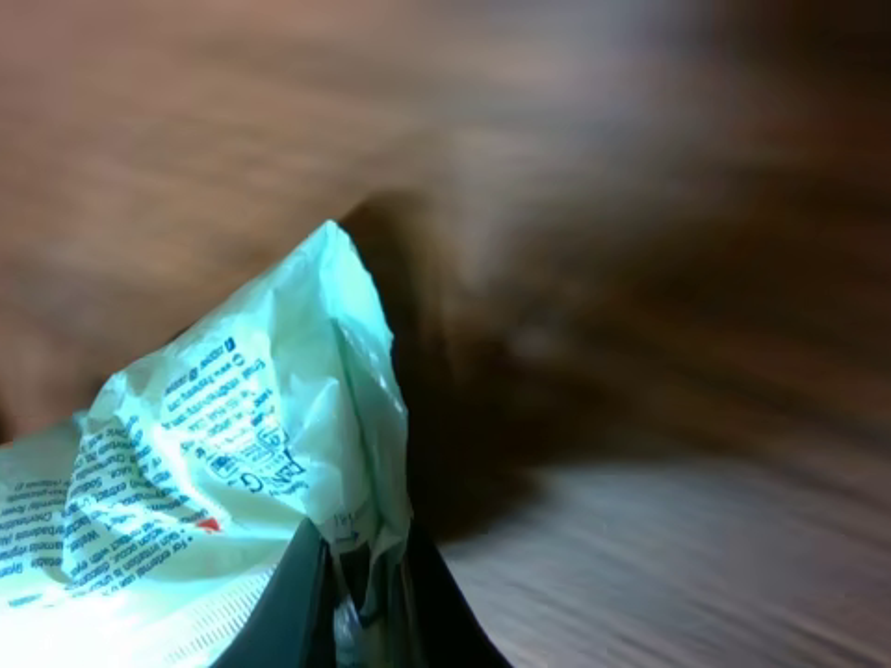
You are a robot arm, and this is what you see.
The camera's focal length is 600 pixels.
Query: Measuring x from the photo's centre, increasing to the left, is the pale green packet @ (78, 548)'s horizontal error positive or negative?
A. negative B. positive
Result: B.
Query: If a crop mistakenly cut the pale green packet @ (78, 548) out of the photo, which half was removed, left or right?
A. right B. left
Result: B.
